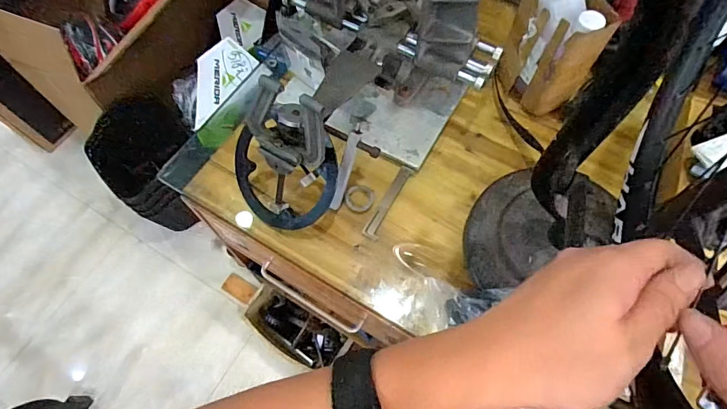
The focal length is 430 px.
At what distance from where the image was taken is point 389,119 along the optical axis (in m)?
0.735

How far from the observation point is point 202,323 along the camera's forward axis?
140.1 centimetres

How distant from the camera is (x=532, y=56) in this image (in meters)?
0.668

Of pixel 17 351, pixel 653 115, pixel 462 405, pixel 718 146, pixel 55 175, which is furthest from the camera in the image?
pixel 55 175

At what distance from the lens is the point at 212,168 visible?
28.15 inches

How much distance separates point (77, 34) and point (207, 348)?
111.4 cm

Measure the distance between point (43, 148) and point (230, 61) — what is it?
101.0 centimetres

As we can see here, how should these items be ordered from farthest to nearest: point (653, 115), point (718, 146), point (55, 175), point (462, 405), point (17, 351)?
point (55, 175) > point (17, 351) > point (718, 146) > point (653, 115) > point (462, 405)

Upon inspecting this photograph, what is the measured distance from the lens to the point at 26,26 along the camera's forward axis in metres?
1.428

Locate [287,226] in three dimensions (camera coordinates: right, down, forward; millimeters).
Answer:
(-118, 33, 661)

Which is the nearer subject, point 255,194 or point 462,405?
point 462,405

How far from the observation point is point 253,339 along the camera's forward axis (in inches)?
55.45

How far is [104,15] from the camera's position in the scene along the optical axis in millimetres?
1468

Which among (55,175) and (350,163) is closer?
(350,163)

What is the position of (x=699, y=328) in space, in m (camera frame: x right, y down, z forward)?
(0.161, 0.060, 0.206)

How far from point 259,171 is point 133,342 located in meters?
1.057

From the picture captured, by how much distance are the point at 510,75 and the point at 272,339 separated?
3.014 ft

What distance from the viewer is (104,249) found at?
152.0cm

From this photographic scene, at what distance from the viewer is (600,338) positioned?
200 millimetres

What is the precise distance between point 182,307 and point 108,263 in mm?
328

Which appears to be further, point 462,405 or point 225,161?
point 225,161

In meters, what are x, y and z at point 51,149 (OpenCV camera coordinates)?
(-1.273, -0.223, 1.717)

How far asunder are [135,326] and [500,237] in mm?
1291
